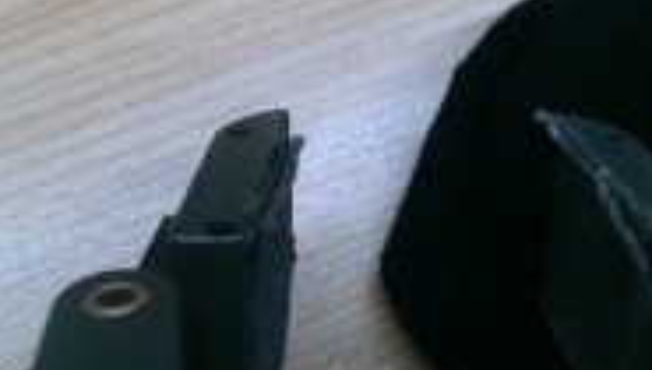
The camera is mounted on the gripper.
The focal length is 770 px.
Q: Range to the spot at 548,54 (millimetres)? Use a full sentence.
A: The spot at 548,54 sits 116 millimetres from the camera.
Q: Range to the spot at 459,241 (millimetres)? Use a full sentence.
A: The spot at 459,241 sits 99 millimetres from the camera.
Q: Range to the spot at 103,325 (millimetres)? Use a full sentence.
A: The spot at 103,325 sits 67 millimetres from the camera.
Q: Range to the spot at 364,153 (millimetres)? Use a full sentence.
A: The spot at 364,153 sits 125 millimetres from the camera.
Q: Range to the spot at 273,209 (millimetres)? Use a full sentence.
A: The spot at 273,209 sits 84 millimetres from the camera.
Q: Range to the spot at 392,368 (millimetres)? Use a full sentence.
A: The spot at 392,368 sits 112 millimetres from the camera.
